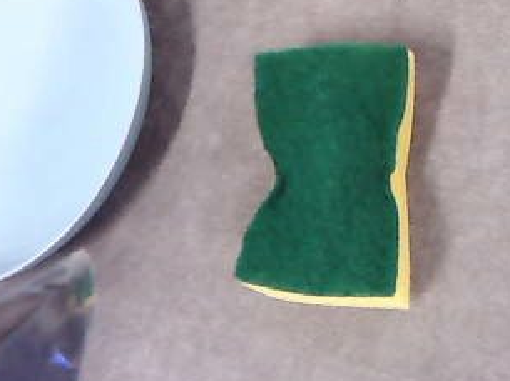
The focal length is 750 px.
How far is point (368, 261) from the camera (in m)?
0.279
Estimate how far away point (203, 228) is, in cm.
34.6
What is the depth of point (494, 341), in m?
0.287
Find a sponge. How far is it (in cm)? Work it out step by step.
Position in the image: (326, 243)
Endpoints: (322, 303), (328, 45)
Apparent size = sqrt((328 - 322)^2 + (303 - 45)^2) = 258 px
True size ≈ 10.1 cm
Depth = focal length * true size / apparent size = 750 * 10.1 / 258 = 29.4 cm
